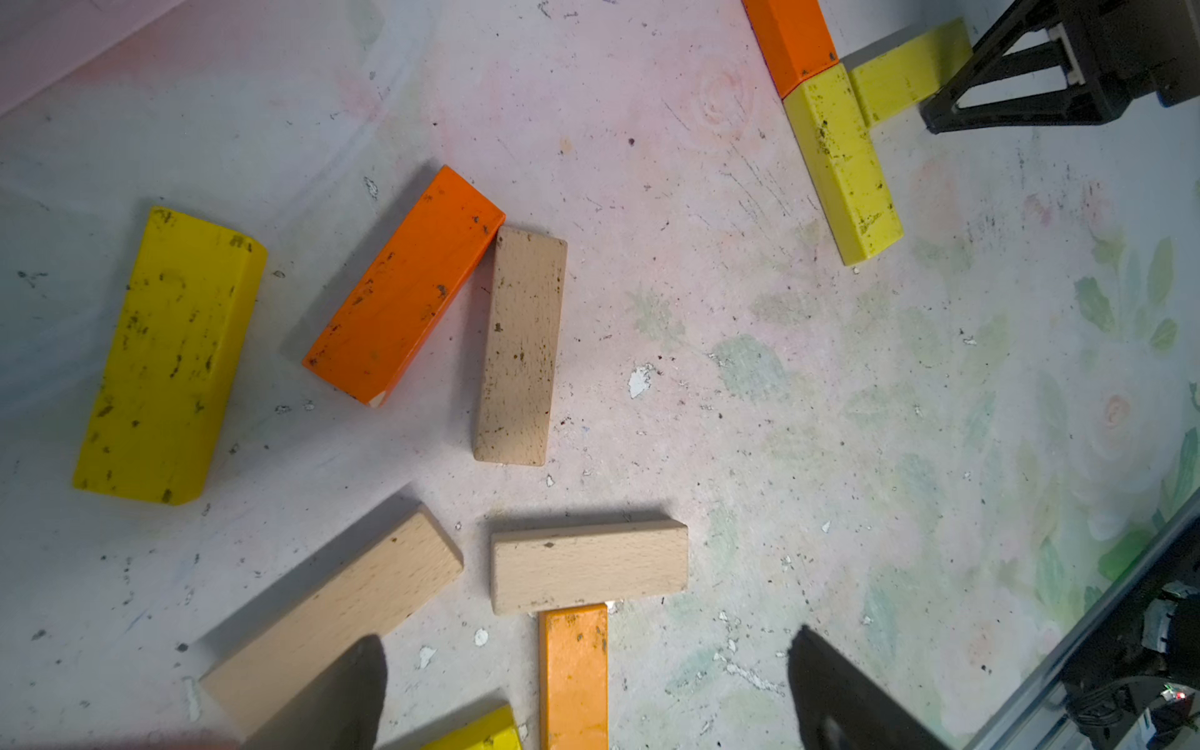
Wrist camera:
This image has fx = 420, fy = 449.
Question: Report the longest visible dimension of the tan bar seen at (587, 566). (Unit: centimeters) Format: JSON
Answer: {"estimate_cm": 8.8}

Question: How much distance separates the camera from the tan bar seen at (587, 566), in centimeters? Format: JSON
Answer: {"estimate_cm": 18.2}

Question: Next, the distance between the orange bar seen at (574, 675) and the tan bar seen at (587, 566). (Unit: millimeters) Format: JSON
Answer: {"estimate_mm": 45}

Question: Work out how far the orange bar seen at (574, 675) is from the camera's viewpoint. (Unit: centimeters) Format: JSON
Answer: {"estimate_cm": 18.3}

